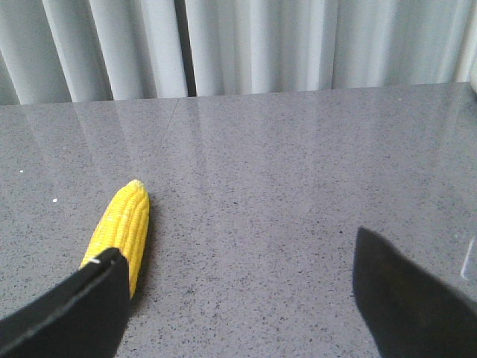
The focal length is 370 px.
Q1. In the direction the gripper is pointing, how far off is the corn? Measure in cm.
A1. 20.7 cm

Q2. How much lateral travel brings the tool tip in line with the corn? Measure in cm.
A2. 11.2 cm left

